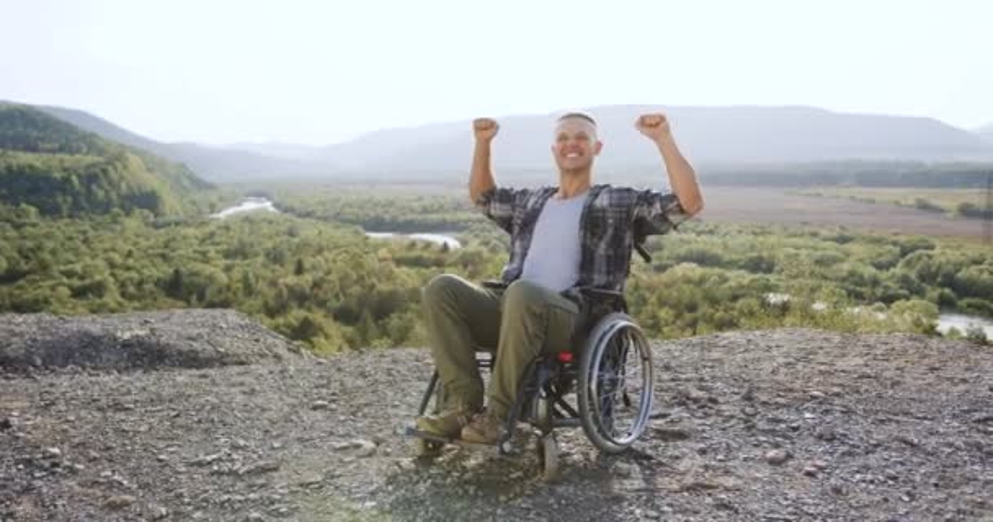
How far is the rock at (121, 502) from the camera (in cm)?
398.0
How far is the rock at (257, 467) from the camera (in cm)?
443.0
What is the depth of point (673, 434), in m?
4.992
